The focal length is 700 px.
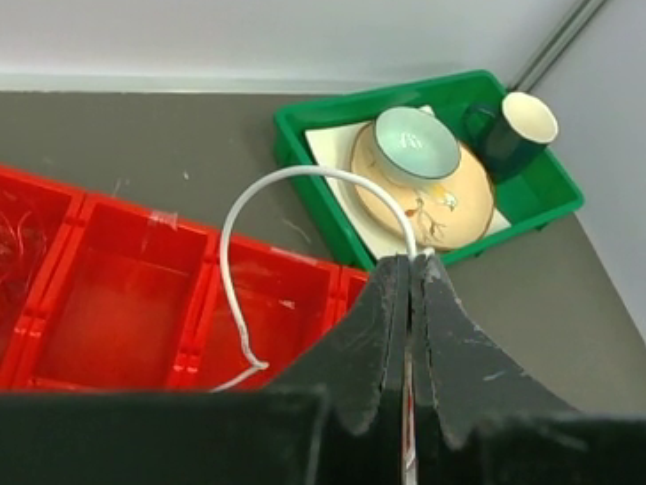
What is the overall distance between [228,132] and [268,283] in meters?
0.218

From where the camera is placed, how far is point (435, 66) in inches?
39.59

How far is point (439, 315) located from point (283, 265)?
0.583 m

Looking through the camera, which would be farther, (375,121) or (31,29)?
(375,121)

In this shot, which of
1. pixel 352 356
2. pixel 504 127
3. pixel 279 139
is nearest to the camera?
pixel 352 356

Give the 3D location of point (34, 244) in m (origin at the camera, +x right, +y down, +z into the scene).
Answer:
(-0.256, 0.000, 0.655)

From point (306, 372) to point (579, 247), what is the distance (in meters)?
0.935

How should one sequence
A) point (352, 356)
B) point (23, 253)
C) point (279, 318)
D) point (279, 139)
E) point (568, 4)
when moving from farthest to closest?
point (568, 4) > point (279, 139) > point (279, 318) > point (23, 253) > point (352, 356)

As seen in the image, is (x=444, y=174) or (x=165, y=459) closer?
(x=165, y=459)

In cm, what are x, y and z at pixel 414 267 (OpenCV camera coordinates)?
(1.8, 0.5, 13.6)

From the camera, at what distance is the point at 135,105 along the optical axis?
810mm

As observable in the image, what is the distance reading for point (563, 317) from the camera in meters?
0.873

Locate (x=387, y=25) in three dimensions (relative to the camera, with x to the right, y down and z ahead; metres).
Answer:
(0.085, -0.287, 0.897)

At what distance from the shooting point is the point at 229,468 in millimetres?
34

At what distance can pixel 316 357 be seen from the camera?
0.093 metres

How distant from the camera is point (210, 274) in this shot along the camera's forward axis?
642 mm

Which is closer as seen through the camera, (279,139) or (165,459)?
(165,459)

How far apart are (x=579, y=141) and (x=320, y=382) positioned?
3.362 ft

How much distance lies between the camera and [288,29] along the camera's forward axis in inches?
33.47

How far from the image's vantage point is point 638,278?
94.3cm

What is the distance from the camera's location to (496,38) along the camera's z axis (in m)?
0.990

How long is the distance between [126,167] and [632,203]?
0.669 metres

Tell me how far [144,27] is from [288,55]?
0.189 meters
